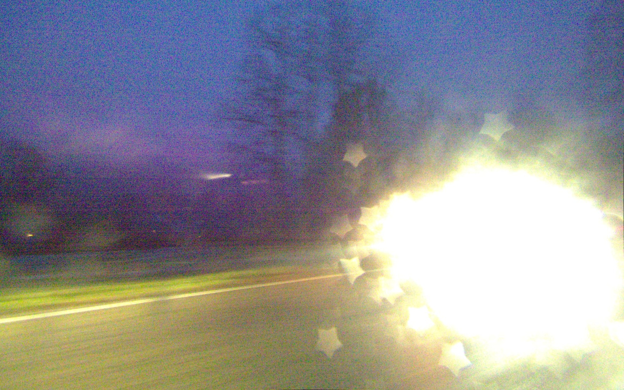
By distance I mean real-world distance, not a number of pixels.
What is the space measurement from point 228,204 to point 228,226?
7.03ft

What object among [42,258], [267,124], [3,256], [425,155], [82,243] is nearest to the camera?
[42,258]

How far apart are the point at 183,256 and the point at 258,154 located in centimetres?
866

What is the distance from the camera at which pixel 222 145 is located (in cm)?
1688

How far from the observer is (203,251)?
11.2 m

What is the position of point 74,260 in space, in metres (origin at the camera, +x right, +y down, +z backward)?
(-7.27, 1.83, -9.68)

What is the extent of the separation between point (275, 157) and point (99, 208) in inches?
350

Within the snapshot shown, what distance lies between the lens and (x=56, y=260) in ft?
32.8

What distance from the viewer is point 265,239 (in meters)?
16.0

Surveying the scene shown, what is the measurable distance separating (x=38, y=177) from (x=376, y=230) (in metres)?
84.4

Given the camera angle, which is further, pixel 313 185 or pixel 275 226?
pixel 275 226

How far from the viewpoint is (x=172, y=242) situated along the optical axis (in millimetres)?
15096

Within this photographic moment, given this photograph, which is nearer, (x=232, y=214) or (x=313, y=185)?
(x=313, y=185)

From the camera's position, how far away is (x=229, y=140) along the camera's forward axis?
1773 centimetres

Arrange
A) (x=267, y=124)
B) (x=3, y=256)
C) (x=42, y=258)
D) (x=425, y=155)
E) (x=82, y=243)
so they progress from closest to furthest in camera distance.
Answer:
(x=42, y=258), (x=3, y=256), (x=82, y=243), (x=267, y=124), (x=425, y=155)

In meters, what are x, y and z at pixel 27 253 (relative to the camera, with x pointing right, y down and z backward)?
(-11.26, 2.13, -12.56)

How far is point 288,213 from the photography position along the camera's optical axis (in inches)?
778

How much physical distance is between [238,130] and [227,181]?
523 centimetres

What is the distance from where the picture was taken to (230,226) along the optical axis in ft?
56.4

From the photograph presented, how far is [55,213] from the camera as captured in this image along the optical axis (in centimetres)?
1441

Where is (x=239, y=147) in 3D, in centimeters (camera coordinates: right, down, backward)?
(-395, -250, -1676)

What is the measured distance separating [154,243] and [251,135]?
664 cm

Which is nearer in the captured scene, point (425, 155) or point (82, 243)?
point (82, 243)
